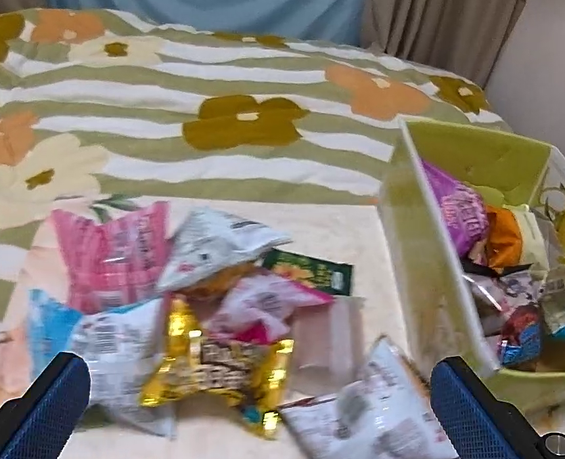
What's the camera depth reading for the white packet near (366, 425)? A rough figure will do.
0.26 m.
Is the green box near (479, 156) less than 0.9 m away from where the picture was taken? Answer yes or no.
Yes.
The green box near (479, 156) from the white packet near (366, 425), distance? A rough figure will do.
0.39 m.
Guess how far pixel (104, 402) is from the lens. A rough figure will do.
0.26 m.
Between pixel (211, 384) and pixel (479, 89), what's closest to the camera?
Pixel (211, 384).
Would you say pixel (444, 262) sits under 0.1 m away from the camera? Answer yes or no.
No.
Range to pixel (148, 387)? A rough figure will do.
0.28 m.
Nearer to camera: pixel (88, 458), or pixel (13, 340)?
Pixel (88, 458).
